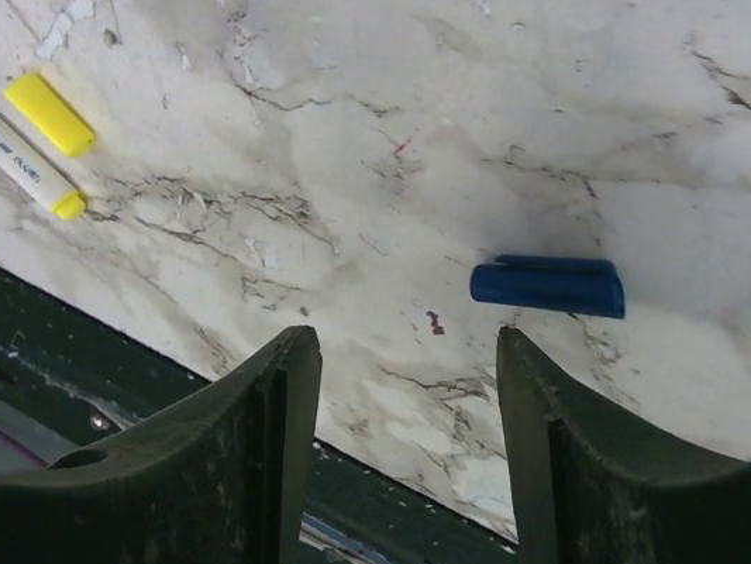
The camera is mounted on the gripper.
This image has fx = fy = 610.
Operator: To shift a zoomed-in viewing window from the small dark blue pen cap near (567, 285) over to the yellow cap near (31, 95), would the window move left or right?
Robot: left
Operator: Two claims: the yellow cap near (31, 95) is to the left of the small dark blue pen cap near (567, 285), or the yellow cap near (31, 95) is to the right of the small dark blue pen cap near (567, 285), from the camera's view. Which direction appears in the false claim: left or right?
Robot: right
